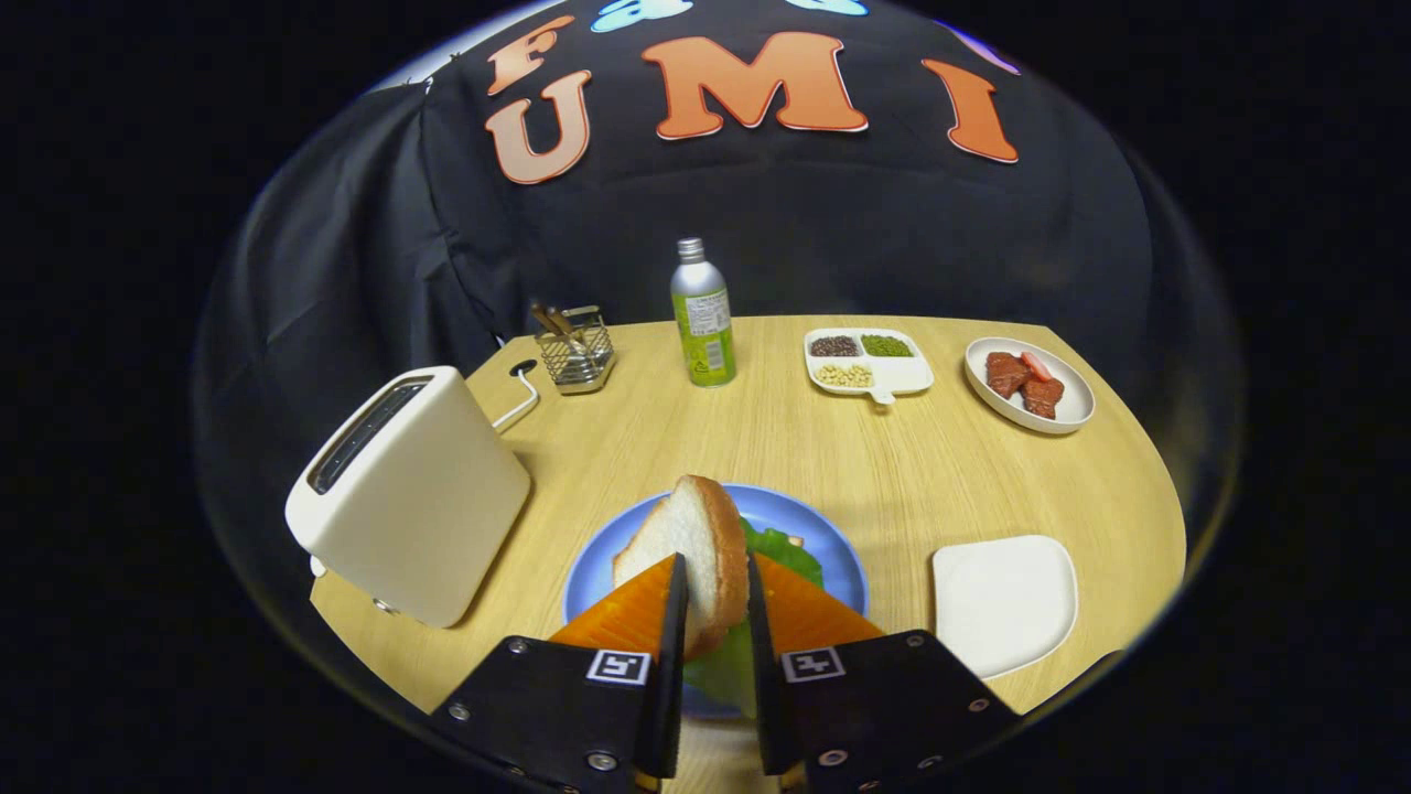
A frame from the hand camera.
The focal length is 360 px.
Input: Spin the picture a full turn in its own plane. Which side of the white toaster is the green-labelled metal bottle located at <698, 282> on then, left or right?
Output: Right.
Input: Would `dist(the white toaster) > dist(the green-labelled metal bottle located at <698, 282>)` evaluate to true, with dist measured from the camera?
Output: No.
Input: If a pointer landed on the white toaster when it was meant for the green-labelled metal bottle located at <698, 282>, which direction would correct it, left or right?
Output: Right.
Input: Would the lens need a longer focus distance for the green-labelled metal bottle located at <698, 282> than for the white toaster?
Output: Yes.
